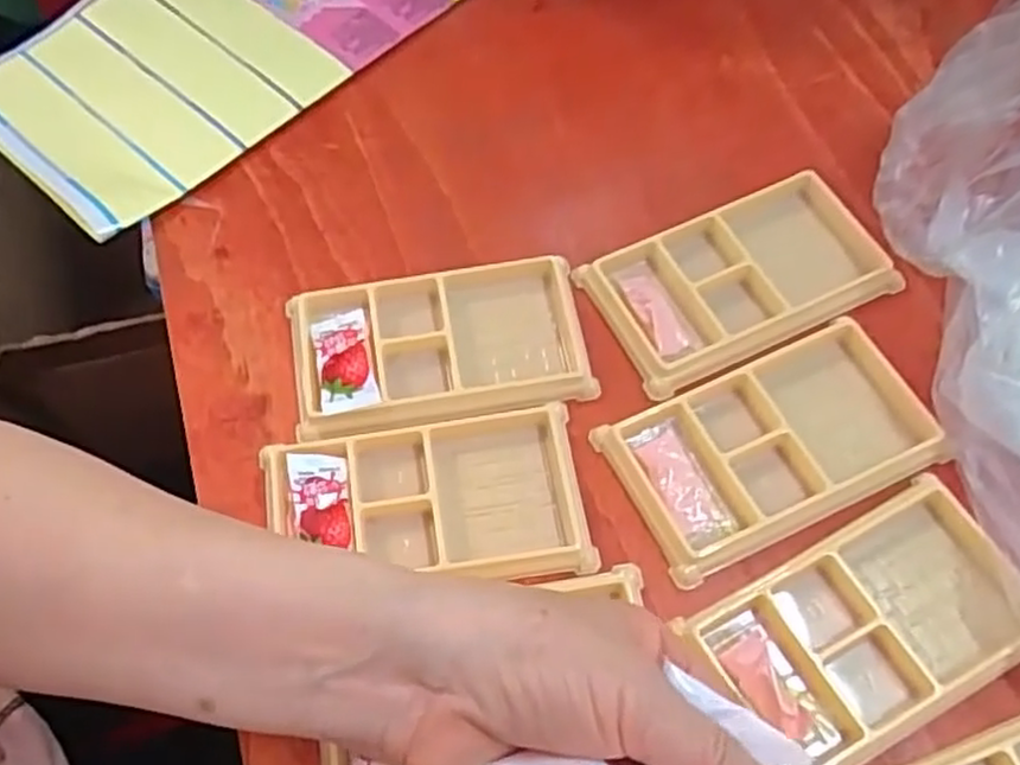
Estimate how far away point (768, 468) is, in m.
0.357
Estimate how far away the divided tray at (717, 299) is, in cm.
39.7
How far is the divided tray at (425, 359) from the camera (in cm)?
39.0
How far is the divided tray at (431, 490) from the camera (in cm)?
35.7
